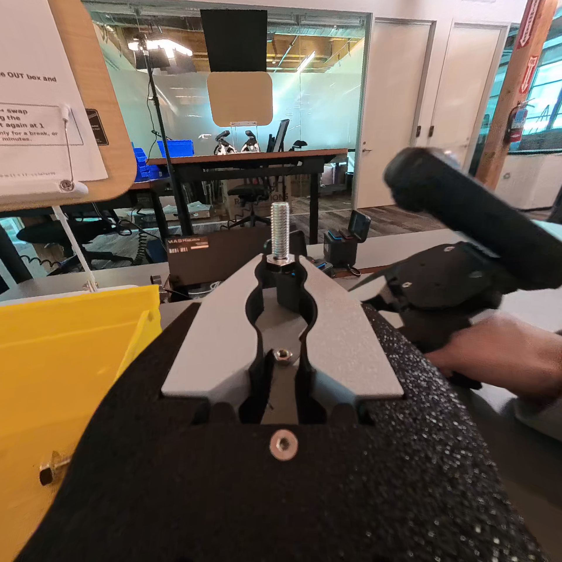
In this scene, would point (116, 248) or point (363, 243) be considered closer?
point (363, 243)

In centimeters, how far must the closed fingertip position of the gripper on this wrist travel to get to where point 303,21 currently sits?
430.4

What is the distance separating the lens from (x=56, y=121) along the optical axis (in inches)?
10.33

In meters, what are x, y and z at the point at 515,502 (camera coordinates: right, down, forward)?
(0.135, 0.128, 0.136)

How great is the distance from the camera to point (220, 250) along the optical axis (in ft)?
1.491

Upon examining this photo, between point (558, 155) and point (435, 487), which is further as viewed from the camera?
point (558, 155)

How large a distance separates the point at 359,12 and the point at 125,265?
409.7 centimetres

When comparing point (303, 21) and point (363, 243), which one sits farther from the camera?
point (303, 21)

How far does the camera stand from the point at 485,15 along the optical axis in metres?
3.242

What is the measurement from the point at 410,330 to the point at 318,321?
9.5 centimetres

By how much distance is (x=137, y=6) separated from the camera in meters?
2.554

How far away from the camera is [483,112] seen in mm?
3852

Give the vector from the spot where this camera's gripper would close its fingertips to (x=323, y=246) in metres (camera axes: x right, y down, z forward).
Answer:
(0.095, -0.063, 0.382)

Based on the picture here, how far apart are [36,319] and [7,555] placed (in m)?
0.125

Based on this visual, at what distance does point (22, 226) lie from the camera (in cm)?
257.7

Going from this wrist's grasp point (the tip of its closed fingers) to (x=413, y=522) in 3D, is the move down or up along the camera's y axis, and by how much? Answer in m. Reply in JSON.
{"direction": "down", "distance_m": 0.056}

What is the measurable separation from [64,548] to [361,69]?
4.588 m

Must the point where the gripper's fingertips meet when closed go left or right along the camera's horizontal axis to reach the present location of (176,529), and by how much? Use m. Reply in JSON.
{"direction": "left", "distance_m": 0.018}

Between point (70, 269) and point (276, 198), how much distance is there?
2.808 metres

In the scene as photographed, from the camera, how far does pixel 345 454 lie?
4.8 cm

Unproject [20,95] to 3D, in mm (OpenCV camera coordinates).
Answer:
(-271, -193, 245)

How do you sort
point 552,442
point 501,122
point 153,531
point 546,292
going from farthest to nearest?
point 501,122
point 546,292
point 552,442
point 153,531

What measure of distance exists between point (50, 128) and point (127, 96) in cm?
363.9

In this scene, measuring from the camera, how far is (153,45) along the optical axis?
108.8 centimetres

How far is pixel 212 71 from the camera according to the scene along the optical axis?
119.8cm

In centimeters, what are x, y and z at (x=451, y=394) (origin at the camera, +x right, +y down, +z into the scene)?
(4.6, 3.0, 6.3)

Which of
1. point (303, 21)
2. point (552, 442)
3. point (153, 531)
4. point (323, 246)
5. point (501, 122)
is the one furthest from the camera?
point (303, 21)
